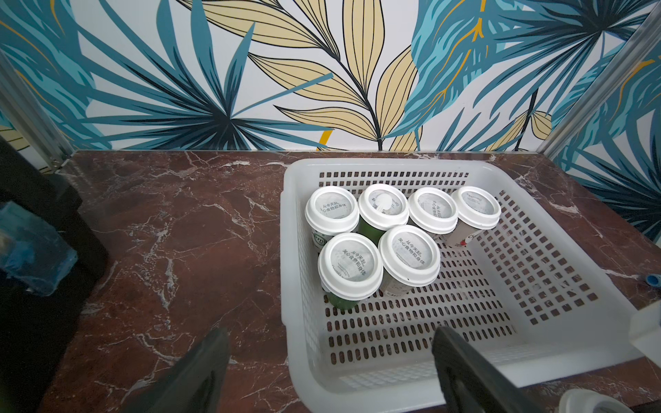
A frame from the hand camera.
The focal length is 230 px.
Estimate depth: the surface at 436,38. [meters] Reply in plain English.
The z-distance from the camera to the surface at 436,38 is 0.450 meters.
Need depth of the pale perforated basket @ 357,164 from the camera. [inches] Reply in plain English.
Relative to the camera, the pale perforated basket @ 357,164 sits at a depth of 13.3 inches.
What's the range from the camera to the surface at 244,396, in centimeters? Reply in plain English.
Seen from the camera, the surface at 244,396 lies at a depth of 23.3 centimeters.
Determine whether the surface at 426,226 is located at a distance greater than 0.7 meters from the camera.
no
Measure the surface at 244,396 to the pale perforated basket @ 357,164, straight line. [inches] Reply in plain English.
The segment joining the surface at 244,396 and the pale perforated basket @ 357,164 has a length of 11.3 inches.
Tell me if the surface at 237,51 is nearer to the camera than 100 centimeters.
yes
